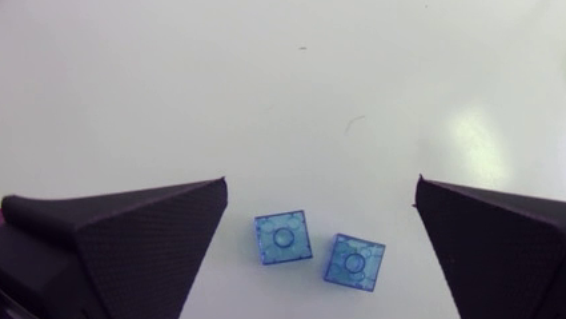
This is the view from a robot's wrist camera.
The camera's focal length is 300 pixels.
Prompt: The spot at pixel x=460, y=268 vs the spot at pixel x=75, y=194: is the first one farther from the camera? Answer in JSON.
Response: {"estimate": false}

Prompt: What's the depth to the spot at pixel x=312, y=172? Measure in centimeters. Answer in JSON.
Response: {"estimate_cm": 21.3}

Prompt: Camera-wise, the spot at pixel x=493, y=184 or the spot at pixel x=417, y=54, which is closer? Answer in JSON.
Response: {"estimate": "spot at pixel x=493, y=184"}

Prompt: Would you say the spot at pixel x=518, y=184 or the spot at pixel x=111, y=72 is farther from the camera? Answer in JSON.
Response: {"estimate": "spot at pixel x=111, y=72"}

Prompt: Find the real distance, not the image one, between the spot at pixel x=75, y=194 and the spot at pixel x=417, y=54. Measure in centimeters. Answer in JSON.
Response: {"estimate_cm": 32.3}

